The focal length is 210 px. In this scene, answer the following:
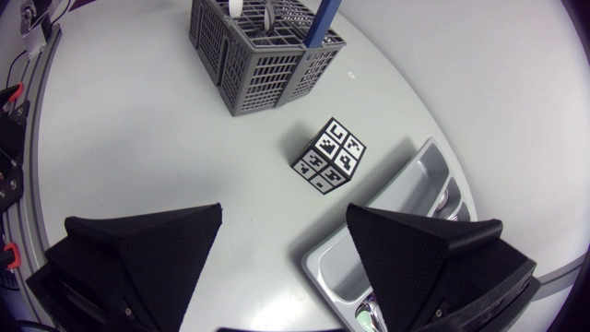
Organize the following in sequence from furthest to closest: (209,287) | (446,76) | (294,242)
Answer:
(446,76), (294,242), (209,287)

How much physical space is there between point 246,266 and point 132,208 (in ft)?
0.465

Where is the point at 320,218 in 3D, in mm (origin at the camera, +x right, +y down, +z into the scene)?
(43, 80, 257)

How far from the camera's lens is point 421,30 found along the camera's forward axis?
44.9 cm

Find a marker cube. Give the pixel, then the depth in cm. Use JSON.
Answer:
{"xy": [329, 153], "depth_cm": 22.9}

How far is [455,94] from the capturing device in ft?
1.480

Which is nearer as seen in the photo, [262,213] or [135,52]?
[262,213]

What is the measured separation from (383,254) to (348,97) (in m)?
0.366

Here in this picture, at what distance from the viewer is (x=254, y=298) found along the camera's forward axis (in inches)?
7.36

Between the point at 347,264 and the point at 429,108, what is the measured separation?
564mm

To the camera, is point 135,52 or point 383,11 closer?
point 135,52

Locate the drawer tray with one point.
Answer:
(392, 207)

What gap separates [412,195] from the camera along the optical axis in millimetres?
339

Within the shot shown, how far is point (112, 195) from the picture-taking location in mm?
174

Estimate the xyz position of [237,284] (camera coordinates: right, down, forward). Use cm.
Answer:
(-5.2, 13.7, 18.8)

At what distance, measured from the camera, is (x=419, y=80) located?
1.748ft

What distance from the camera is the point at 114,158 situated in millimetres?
191

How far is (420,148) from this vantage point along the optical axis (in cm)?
32.2

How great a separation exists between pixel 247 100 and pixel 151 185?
153mm
